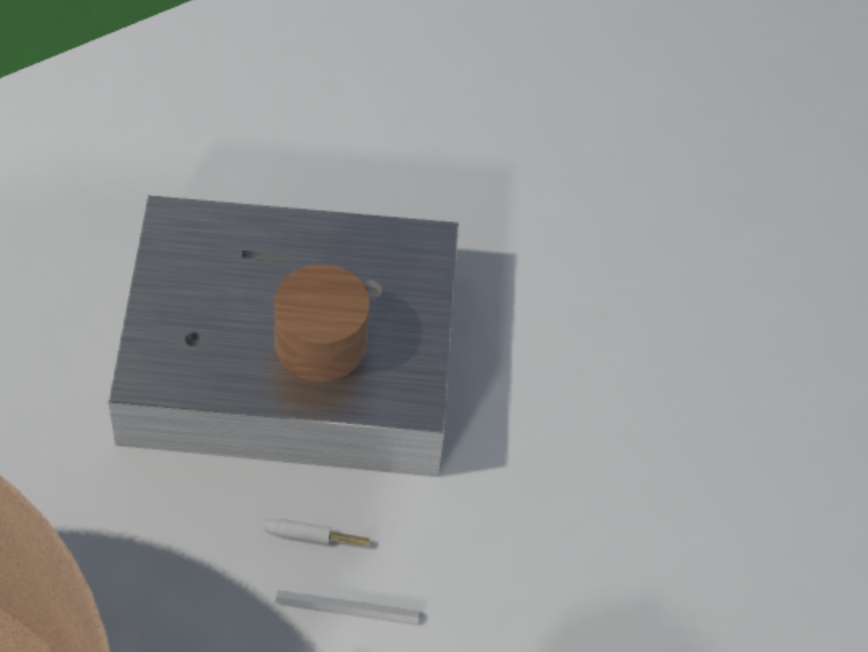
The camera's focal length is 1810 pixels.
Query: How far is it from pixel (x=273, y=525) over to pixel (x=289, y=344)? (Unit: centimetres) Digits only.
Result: 8
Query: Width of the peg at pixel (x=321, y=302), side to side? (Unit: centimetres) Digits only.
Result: 4
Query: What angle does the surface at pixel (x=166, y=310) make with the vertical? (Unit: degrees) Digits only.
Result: 90
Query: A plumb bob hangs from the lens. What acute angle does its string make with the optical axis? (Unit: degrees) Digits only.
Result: 33
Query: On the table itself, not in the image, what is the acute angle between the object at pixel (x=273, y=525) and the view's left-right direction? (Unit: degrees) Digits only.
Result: 8
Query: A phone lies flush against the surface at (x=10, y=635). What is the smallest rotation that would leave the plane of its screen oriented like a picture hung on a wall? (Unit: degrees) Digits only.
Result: 90
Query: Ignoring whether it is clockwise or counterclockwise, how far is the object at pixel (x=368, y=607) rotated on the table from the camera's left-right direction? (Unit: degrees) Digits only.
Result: 6
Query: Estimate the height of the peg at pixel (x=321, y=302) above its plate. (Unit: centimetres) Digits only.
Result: 3
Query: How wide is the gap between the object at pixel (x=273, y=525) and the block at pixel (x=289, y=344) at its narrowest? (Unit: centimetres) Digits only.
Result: 3
